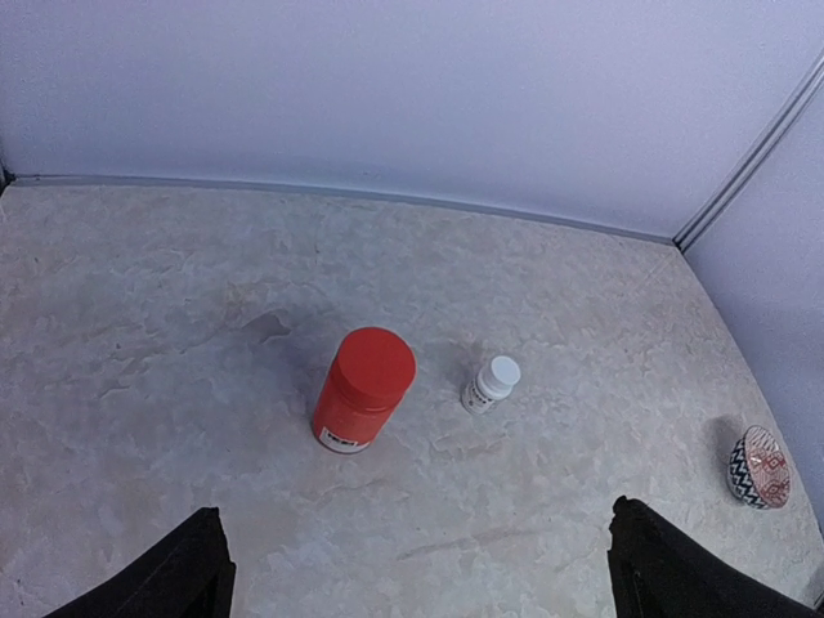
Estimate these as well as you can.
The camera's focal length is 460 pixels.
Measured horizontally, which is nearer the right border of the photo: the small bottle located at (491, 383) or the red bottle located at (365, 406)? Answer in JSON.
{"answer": "the small bottle"}
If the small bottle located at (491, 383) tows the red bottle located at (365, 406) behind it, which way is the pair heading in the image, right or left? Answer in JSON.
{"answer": "right"}
